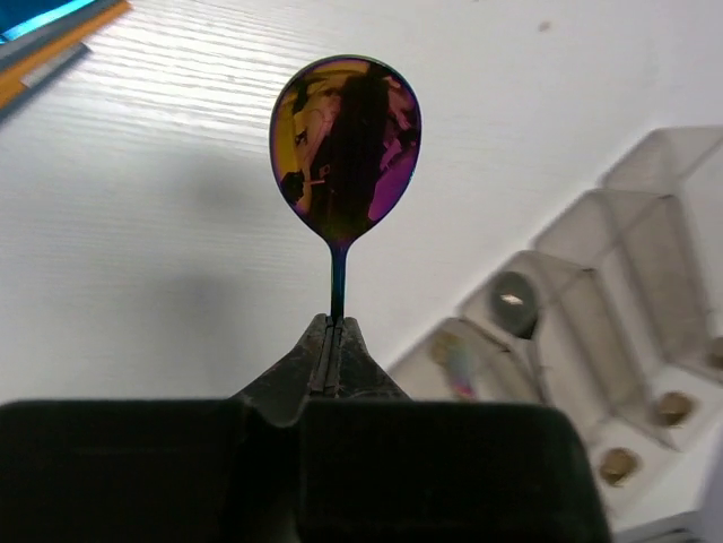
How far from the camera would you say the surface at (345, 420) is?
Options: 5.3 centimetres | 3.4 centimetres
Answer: 3.4 centimetres
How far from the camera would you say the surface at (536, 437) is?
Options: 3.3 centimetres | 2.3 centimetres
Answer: 3.3 centimetres
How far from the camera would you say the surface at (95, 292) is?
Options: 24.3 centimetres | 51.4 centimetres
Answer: 24.3 centimetres
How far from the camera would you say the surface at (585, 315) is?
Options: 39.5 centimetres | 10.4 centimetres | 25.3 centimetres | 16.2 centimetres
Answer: 39.5 centimetres
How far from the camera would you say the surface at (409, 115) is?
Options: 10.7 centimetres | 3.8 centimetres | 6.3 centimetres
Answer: 10.7 centimetres
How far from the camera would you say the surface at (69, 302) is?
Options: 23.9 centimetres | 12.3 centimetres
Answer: 23.9 centimetres
